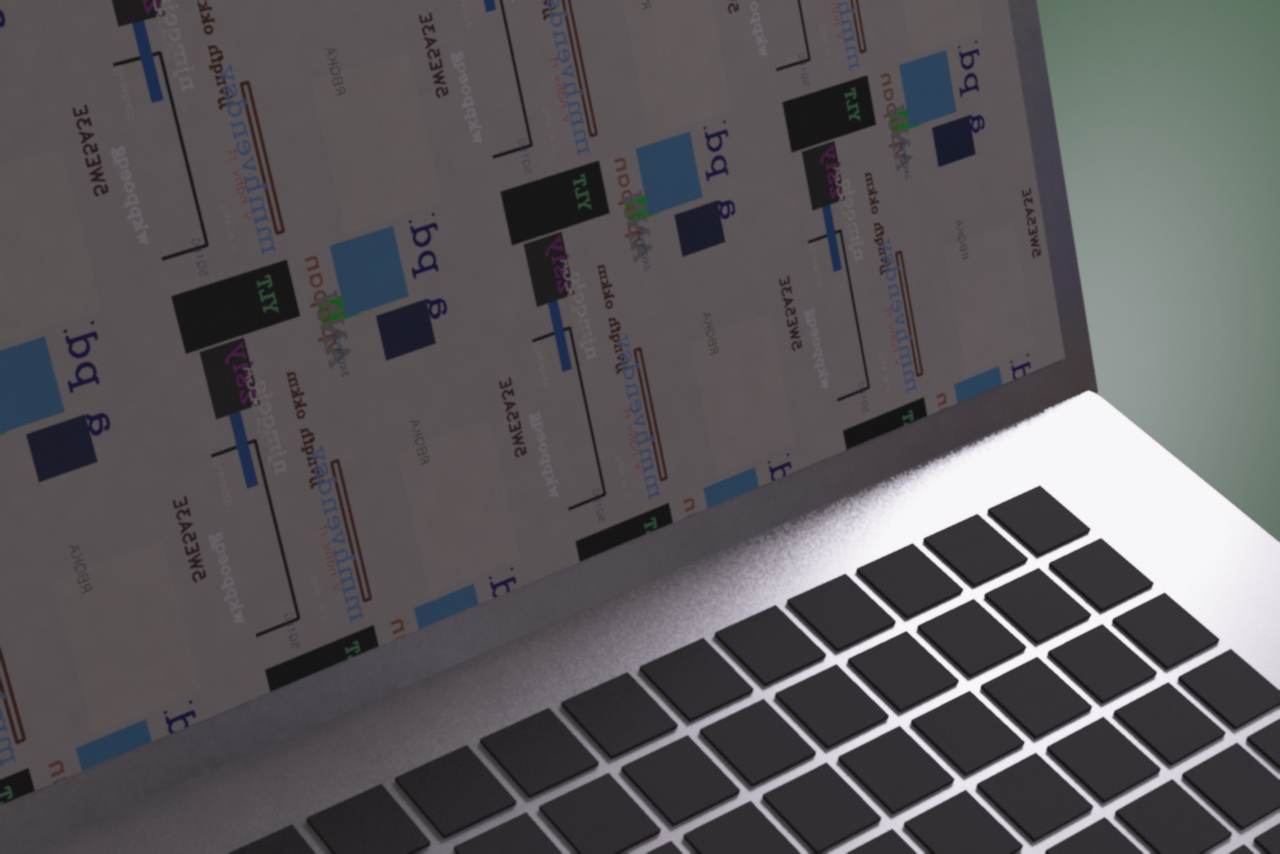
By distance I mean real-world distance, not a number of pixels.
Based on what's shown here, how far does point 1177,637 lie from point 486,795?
0.153 m

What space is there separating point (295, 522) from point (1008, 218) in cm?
18.6

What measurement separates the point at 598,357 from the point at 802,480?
0.060 meters

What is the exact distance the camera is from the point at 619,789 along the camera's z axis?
48.4 cm

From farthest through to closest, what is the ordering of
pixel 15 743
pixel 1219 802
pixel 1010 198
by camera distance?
1. pixel 1010 198
2. pixel 1219 802
3. pixel 15 743

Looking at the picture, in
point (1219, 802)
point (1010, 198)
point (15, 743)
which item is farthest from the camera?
point (1010, 198)

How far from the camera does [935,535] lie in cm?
55.1

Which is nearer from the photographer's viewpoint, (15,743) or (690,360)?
(15,743)

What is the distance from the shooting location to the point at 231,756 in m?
0.476

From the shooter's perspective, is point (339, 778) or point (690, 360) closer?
point (339, 778)

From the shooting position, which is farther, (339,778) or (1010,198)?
(1010,198)

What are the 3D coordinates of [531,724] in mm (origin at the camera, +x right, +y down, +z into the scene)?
(-20, 56, 493)

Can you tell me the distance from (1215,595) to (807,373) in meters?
0.098

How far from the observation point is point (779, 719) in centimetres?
50.3

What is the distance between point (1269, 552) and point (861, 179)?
12.0cm

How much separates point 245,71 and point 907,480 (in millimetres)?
179

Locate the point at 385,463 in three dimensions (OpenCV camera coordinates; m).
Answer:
(-0.048, 0.007, 0.489)

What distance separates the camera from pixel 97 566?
1.498ft

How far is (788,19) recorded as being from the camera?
1.757 ft

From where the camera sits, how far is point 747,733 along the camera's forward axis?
49.9cm

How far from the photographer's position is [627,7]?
0.512 metres

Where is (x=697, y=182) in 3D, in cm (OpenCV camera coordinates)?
(1.2, -4.9, 52.6)

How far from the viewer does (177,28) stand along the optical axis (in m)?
0.456
